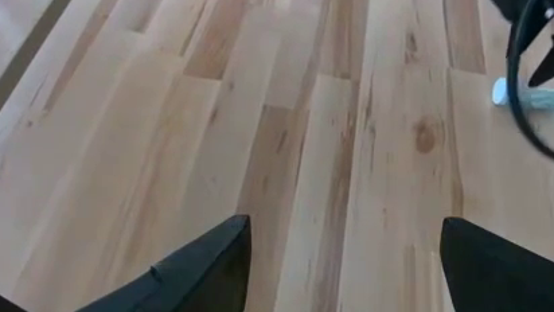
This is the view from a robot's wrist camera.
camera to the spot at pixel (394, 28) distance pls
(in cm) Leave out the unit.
47.7

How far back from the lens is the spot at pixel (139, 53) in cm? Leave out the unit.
43.8

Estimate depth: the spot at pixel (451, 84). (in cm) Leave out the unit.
43.6

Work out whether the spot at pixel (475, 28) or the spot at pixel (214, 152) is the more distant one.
spot at pixel (475, 28)

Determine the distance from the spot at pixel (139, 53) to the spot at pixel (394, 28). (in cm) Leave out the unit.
27.0

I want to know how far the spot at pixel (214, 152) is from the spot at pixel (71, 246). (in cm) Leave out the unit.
12.9

